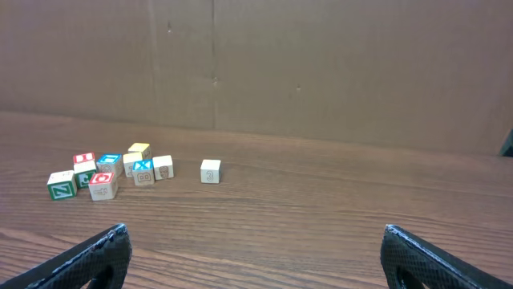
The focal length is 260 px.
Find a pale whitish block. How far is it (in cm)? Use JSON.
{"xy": [211, 164], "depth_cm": 43.7}
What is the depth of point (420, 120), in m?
0.577
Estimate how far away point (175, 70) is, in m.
0.605
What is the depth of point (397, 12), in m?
0.497
